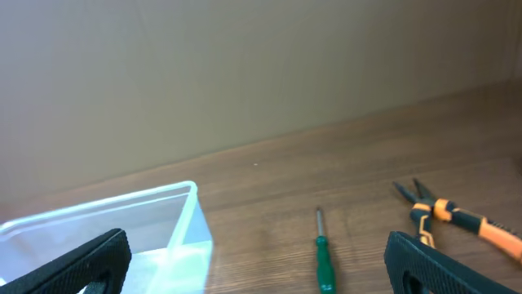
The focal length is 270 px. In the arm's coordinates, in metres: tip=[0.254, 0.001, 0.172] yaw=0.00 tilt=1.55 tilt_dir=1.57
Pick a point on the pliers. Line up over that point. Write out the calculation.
Pliers: pixel (430, 207)
Where the gripper would land: below the picture
Offset right in the picture ≈ 0.156 m
Offset up in the picture ≈ 0.171 m
Picture right, in the arm's axes = (cos(yaw), sin(yaw)) = (cos(0.00), sin(0.00)) = (1.000, 0.000)
Picture up, in the arm's axes = (-sin(yaw), cos(yaw)) = (0.000, 1.000)
Move = offset right × picture right + offset up × picture up = 0.156 × (1.000, 0.000) + 0.171 × (0.000, 1.000) = (0.156, 0.171) m
Goal = tip + move = (0.254, 0.001) + (0.156, 0.171) = (0.410, 0.172) m
Length of the move = √(0.156² + 0.171²) = 0.231 m
Already lined up (within 0.02 m)? 0.231 ≥ 0.02, so no
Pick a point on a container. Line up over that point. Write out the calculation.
Container: pixel (158, 213)
Where the gripper would land: below the picture
Offset right in the picture ≈ -0.173 m
Offset up in the picture ≈ 0.208 m
Picture right, in the arm's axes = (cos(yaw), sin(yaw)) = (cos(0.00), sin(0.00)) = (1.000, 0.000)
Picture up, in the arm's axes = (-sin(yaw), cos(yaw)) = (0.000, 1.000)
Move = offset right × picture right + offset up × picture up = -0.173 × (1.000, 0.000) + 0.208 × (0.000, 1.000) = (-0.173, 0.208) m
Goal = tip + move = (0.254, 0.001) + (-0.173, 0.208) = (0.081, 0.209) m
Length of the move = √((-0.173)² + 0.208²) = 0.271 m
Already lined up (within 0.02 m)? 0.271 ≥ 0.02, so no
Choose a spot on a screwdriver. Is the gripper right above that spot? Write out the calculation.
Screwdriver: pixel (325, 269)
Where the gripper would land: below the picture
Offset right in the picture ≈ 0.022 m
Offset up in the picture ≈ 0.117 m
Picture right, in the arm's axes = (cos(yaw), sin(yaw)) = (cos(0.00), sin(0.00)) = (1.000, 0.000)
Picture up, in the arm's axes = (-sin(yaw), cos(yaw)) = (0.000, 1.000)
Move = offset right × picture right + offset up × picture up = 0.022 × (1.000, 0.000) + 0.117 × (0.000, 1.000) = (0.022, 0.117) m
Goal = tip + move = (0.254, 0.001) + (0.022, 0.117) = (0.276, 0.118) m
Length of the move = √(0.022² + 0.117²) = 0.119 m
Lined up (within 0.02 m)? 0.119 ≥ 0.02, so no
